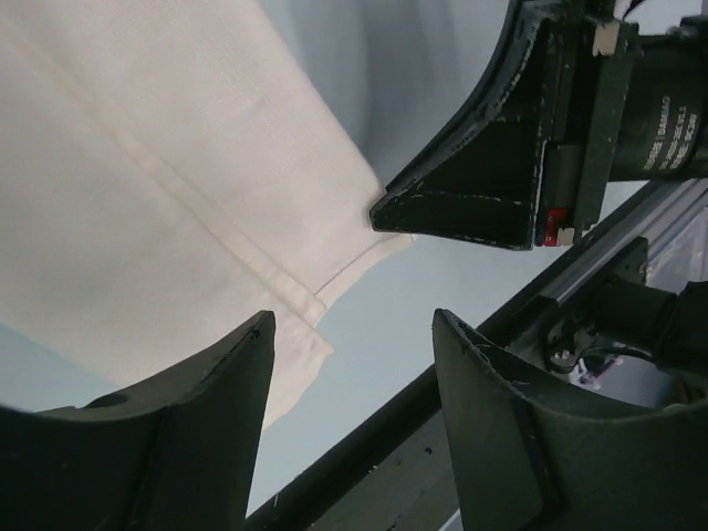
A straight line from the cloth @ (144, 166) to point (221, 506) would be six inches long.
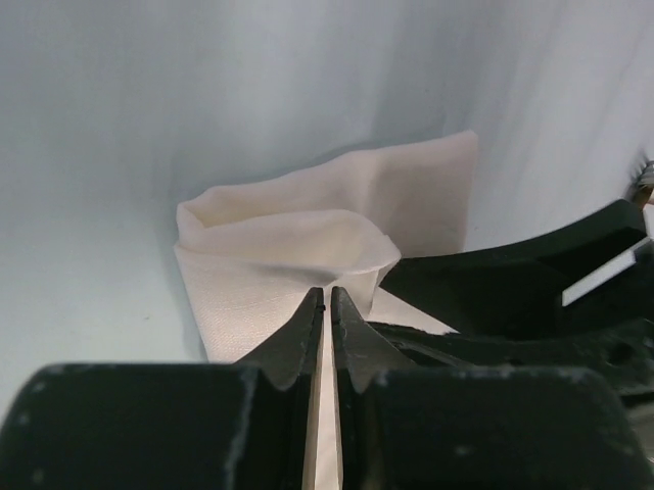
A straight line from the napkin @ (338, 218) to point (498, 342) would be three inches long.
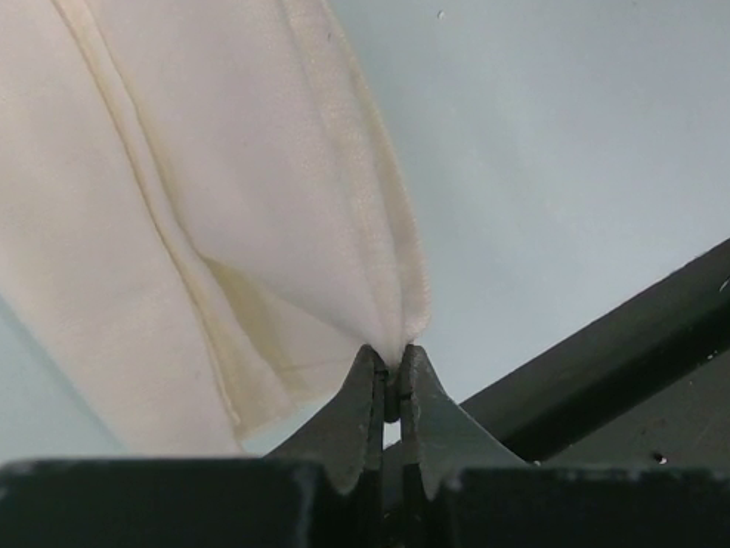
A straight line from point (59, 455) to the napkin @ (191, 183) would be five inches long.
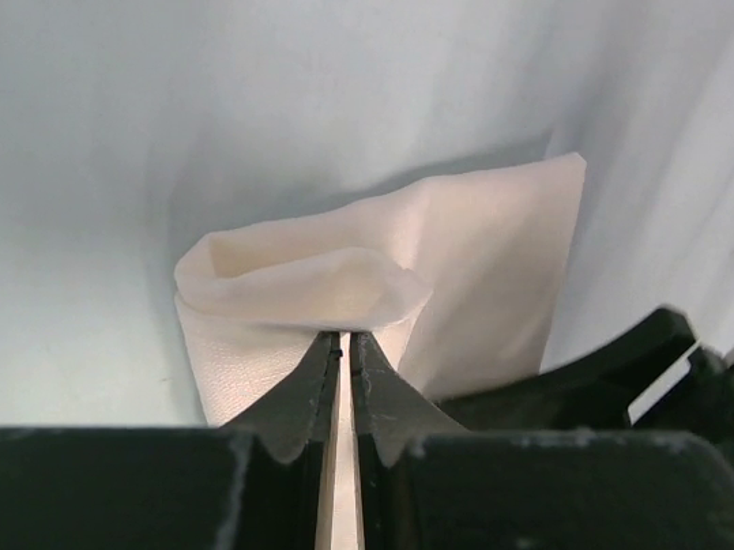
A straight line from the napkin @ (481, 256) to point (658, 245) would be seven inches long.
